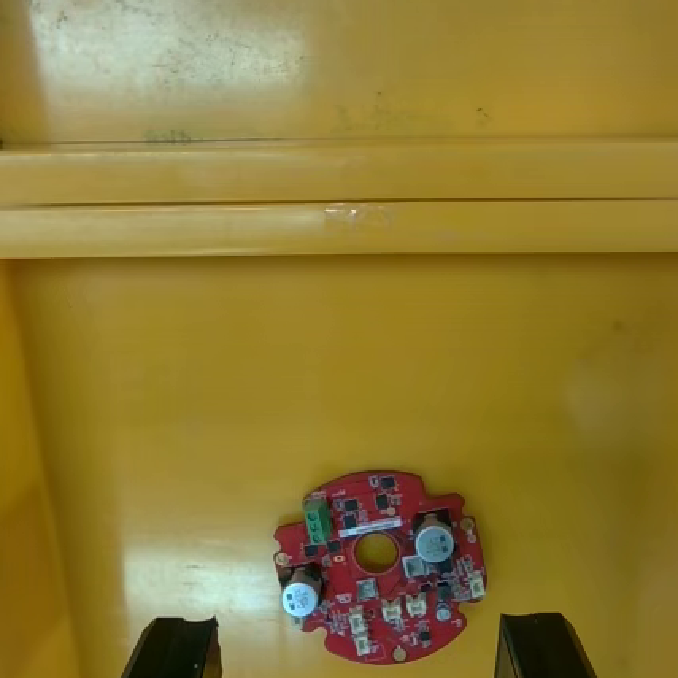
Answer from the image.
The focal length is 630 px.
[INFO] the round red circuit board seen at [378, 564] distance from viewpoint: 28.0 cm
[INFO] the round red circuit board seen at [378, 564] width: 8.7 cm
